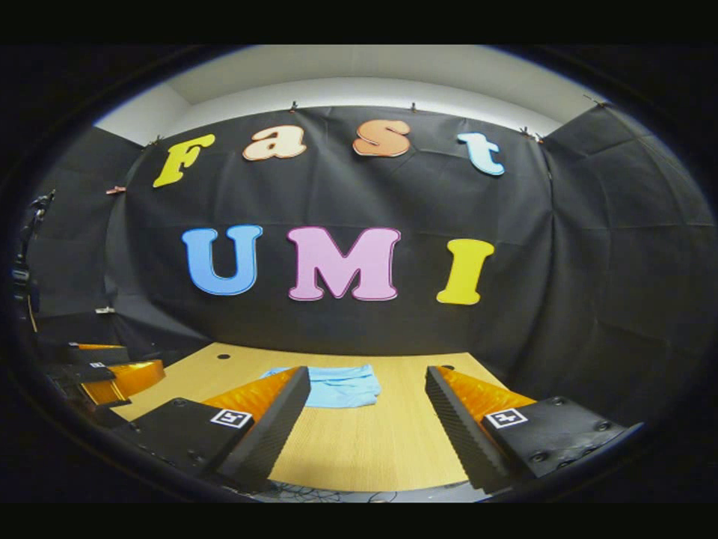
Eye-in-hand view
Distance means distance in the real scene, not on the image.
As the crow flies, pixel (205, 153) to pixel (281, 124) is 32.7 cm.
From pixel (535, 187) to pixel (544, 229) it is 20.6 cm.
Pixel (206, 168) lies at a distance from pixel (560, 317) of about 154.9 cm.
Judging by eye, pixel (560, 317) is 70.1 cm from the camera.
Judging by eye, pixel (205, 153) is 69.2 cm from the camera.
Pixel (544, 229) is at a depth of 75.8 cm.
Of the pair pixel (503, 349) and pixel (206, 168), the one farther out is pixel (503, 349).
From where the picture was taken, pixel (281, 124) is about 72.9 cm away.
